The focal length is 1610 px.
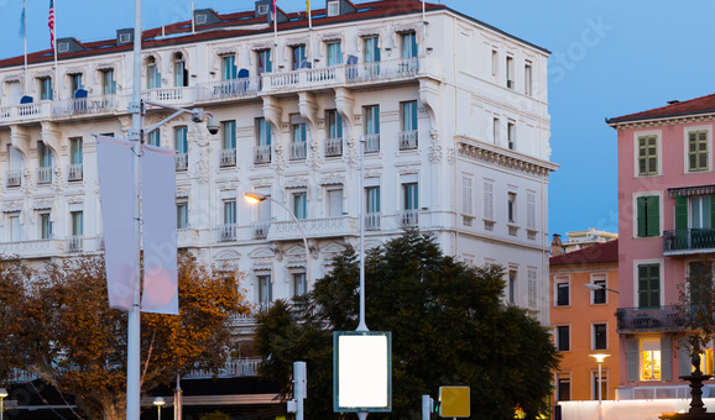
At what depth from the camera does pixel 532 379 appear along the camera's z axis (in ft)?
169

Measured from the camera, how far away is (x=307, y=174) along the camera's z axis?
2933 inches

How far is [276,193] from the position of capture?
74.9 m

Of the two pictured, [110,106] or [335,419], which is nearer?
[335,419]

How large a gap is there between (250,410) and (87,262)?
1084cm

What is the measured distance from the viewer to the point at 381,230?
2844 inches

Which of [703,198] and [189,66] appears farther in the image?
[189,66]

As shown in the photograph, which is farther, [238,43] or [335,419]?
[238,43]

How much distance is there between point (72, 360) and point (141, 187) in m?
34.9

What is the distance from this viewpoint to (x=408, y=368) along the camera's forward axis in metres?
49.5

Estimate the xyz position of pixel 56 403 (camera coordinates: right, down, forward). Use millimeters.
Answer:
(-13547, 8728, 73334)

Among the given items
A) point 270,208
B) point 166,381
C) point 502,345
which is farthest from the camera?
point 270,208

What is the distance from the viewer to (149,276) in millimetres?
26602

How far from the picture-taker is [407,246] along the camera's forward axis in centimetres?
5258

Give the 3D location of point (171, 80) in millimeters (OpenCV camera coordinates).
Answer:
(-8879, -6176, 77720)

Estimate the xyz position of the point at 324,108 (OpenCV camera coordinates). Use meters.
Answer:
(-1.49, -4.67, 73.93)

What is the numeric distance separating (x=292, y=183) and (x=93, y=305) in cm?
1724

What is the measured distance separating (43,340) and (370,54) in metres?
21.3

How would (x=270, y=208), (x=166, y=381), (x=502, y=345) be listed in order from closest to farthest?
(x=502, y=345) → (x=166, y=381) → (x=270, y=208)

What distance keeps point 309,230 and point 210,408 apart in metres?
9.11

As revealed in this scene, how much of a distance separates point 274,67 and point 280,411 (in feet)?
52.7

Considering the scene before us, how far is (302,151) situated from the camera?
74778mm

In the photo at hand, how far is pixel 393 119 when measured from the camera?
72.4 metres
